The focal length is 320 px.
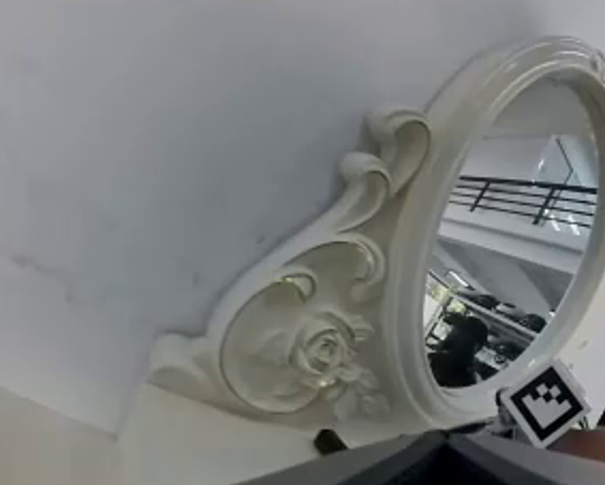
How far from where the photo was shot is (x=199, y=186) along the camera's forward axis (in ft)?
0.975

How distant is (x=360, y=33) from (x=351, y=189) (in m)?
0.162

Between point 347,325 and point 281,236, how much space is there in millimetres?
106

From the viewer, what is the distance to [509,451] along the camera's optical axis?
0.067 meters

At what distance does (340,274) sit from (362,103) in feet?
0.565

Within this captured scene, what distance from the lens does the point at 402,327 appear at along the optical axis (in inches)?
12.52

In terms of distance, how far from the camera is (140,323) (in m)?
0.295

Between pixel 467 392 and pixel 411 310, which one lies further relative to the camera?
pixel 467 392

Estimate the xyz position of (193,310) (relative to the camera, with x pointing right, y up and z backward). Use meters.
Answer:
(-0.101, -0.060, -0.308)

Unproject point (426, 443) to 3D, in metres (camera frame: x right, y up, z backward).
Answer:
(0.034, -0.062, -0.083)

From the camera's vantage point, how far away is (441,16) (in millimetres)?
314

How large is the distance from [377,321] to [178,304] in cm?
18.9

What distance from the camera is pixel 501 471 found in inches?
2.28

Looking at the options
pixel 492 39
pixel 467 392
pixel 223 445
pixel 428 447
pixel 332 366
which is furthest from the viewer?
pixel 467 392

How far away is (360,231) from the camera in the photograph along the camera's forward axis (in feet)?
0.982

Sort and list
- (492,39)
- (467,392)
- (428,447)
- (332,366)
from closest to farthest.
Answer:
(428,447) < (332,366) < (492,39) < (467,392)

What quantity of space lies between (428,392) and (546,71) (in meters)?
0.443

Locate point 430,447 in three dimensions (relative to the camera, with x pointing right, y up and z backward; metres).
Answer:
(0.034, -0.063, -0.081)

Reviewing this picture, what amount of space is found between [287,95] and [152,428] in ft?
0.957

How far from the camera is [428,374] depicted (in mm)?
343

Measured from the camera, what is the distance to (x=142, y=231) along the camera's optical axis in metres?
0.287

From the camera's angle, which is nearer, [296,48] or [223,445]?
[223,445]

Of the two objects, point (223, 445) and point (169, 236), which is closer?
point (223, 445)
